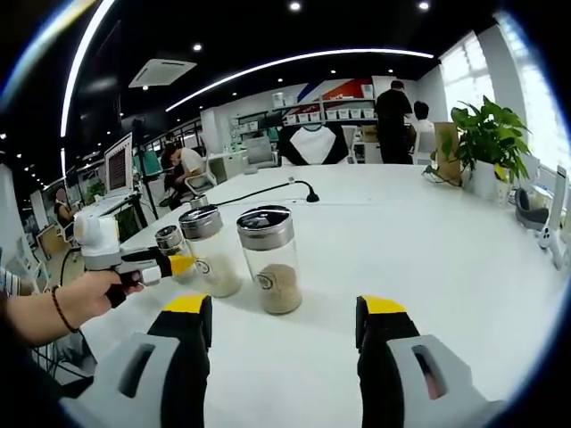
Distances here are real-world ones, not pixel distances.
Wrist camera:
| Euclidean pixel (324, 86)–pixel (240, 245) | 5.40 m |
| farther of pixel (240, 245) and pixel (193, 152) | pixel (193, 152) |
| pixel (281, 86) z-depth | 4.57 m |
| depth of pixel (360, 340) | 0.08 m |
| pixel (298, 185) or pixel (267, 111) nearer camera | pixel (298, 185) |
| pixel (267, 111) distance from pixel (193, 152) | 3.67 m |
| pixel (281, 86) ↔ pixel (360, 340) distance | 5.88 m |
